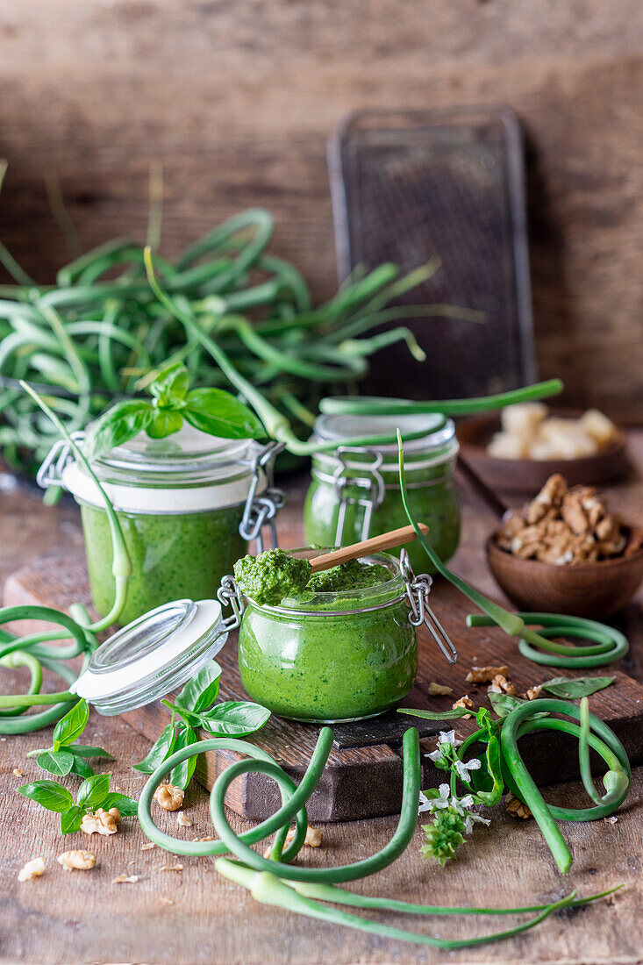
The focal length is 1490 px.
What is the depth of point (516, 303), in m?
1.197
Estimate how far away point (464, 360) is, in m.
1.205
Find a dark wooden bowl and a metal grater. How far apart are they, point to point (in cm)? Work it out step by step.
Dark wooden bowl: at (536, 468), depth ≈ 103.9 cm
Metal grater: at (444, 220), depth ≈ 119.2 cm
Offset in the image plane ≈ 20.6 cm
Depth offset = 119.2 - 103.9 = 15.3 cm
Straight-line distance = sqrt(offset in the image plane^2 + depth offset^2) = sqrt(20.6^2 + 15.3^2) = 25.7 cm
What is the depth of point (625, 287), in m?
1.239
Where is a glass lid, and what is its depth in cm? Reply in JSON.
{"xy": [152, 655], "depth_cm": 71.1}
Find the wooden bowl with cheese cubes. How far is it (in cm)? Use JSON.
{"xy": [541, 446], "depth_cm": 106.7}
